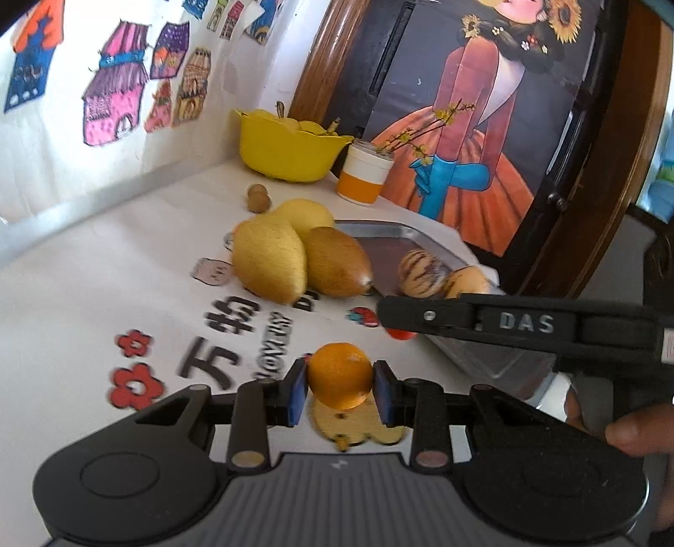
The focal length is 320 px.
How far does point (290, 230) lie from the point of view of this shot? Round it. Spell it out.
Twenty-two centimetres.
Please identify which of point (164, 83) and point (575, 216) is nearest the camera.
Point (164, 83).
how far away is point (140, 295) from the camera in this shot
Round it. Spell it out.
Eighteen centimetres.
